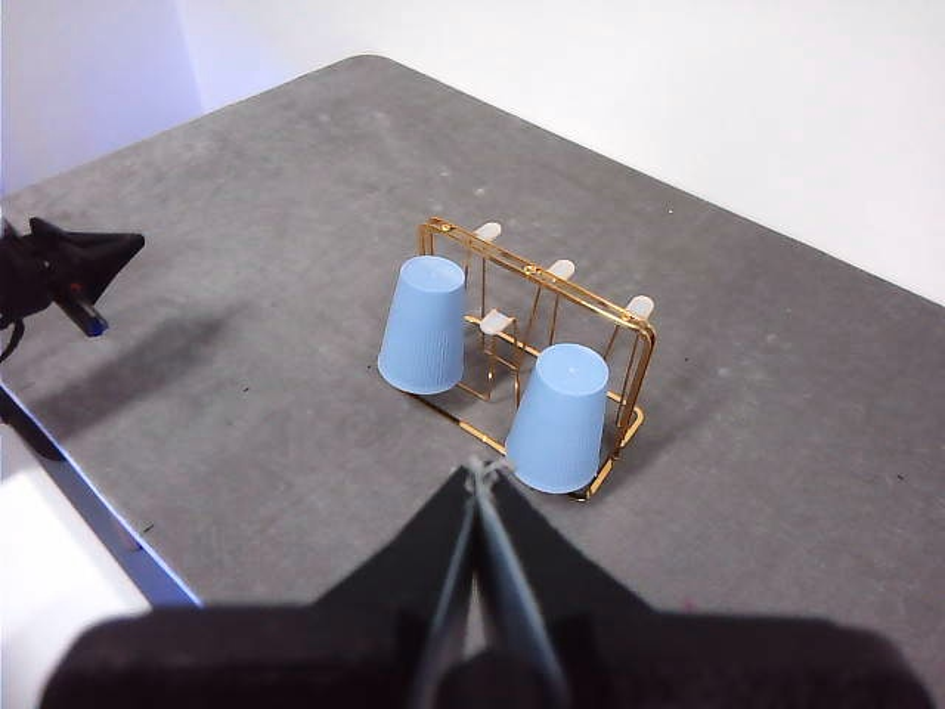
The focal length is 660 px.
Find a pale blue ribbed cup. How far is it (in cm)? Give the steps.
Pixel: (552, 443)
Endpoints: (548, 490), (565, 344)
Apparent size = sqrt((565 - 548)^2 + (490 - 344)^2) = 147 px
Physical size: about 12.4 cm
Depth = focal length * physical size / apparent size = 660 * 12.4 / 147 = 55.7 cm
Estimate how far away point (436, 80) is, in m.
1.078
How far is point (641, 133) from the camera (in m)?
0.909
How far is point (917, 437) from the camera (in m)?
0.656
